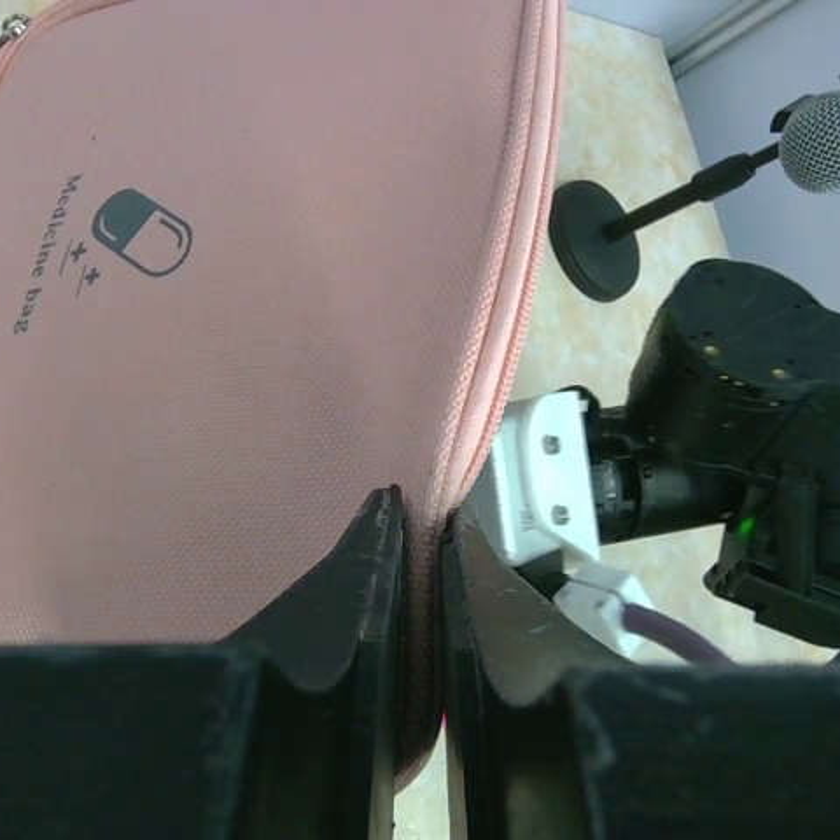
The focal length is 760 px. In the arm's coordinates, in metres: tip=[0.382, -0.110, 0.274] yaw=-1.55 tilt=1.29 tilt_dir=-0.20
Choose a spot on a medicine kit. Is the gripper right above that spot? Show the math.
Medicine kit: pixel (242, 350)
Where the gripper would land: (75, 617)
Gap right in the image ~ -0.027 m, after correcting for the viewing angle (in raw pixels, the point is right of the landing spot)
Gap up in the image ~ 0.040 m
Image right, in the arm's axes = (cos(yaw), sin(yaw)) = (cos(-1.55), sin(-1.55)) = (0.021, -1.000)
Image up, in the arm's axes = (-sin(yaw), cos(yaw)) = (1.000, 0.021)
Move = gap right * image right + gap up * image up = -0.027 * (0.021, -1.000) + 0.040 * (1.000, 0.021) = (0.039, 0.028) m
New position = tip + move = (0.382, -0.110) + (0.039, 0.028) = (0.421, -0.082) m
Length of the move = sqrt(0.039**2 + 0.028**2) = 0.048 m
Lined up (within 0.02 m)? 0.048 >= 0.02, so no
